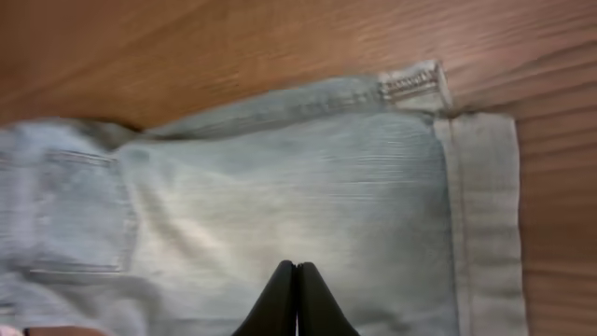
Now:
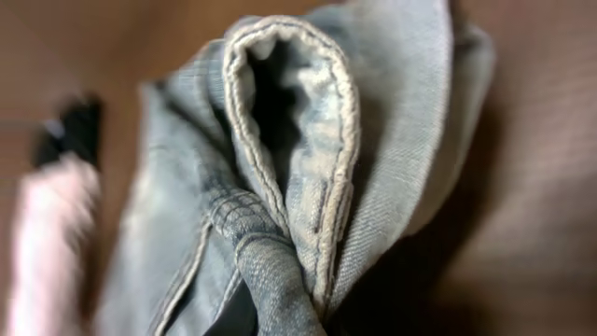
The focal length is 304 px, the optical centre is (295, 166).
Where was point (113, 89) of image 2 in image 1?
out of view
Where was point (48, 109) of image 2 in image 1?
out of view
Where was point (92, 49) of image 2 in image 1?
out of view
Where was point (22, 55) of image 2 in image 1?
out of view
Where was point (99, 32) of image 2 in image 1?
out of view
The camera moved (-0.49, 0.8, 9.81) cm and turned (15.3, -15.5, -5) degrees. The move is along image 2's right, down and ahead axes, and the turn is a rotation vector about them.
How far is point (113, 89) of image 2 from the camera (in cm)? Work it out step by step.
Same point in image 1: out of view, so can't triangulate
Depth ≈ 45.3 cm
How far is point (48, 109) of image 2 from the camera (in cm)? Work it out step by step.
Same point in image 1: out of view, so can't triangulate
Depth ≈ 60.3 cm
